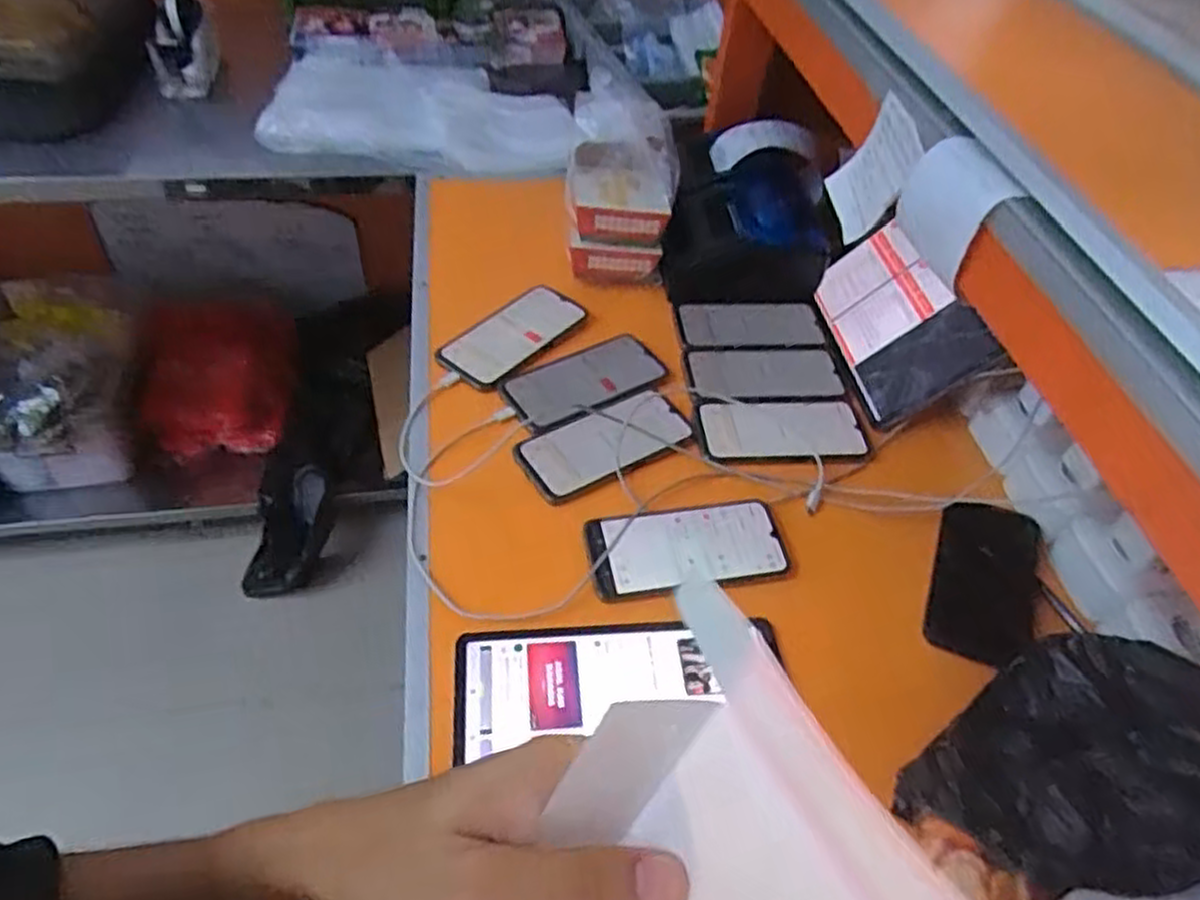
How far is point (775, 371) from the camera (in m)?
0.817
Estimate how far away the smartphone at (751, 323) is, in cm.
87.8
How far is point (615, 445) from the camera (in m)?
0.734
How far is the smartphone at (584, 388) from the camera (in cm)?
79.0
